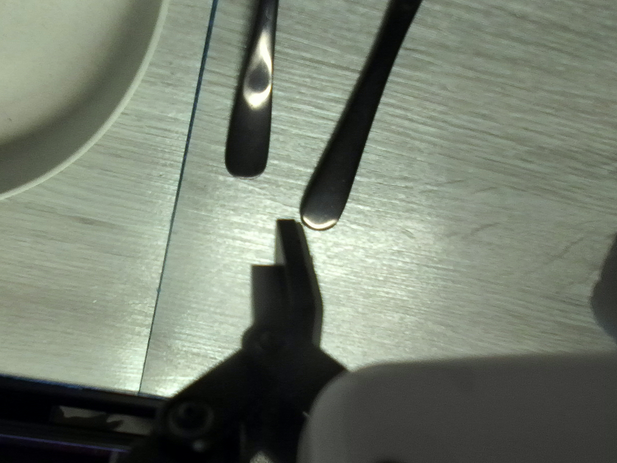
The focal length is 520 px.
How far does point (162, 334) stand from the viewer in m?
0.302

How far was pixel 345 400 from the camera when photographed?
0.260 ft

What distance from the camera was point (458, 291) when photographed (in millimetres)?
311

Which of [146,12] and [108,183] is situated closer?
[146,12]

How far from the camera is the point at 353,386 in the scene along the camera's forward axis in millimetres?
81

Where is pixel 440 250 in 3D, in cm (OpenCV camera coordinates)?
(7.0, 1.1, 29.4)

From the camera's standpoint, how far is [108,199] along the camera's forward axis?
0.824 ft

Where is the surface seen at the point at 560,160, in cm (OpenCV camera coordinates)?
(12.2, -3.5, 27.4)

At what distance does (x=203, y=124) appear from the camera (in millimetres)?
238

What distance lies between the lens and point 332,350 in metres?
0.324

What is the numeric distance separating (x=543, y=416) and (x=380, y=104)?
187 millimetres

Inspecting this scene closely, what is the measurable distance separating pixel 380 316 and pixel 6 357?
0.746 ft

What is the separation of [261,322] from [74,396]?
26.4 centimetres

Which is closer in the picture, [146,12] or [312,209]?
[146,12]

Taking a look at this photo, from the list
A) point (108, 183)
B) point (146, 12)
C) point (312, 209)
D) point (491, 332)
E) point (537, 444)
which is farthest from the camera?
point (491, 332)

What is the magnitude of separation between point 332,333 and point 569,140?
15.9cm

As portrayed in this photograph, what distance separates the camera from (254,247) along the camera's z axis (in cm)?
27.7
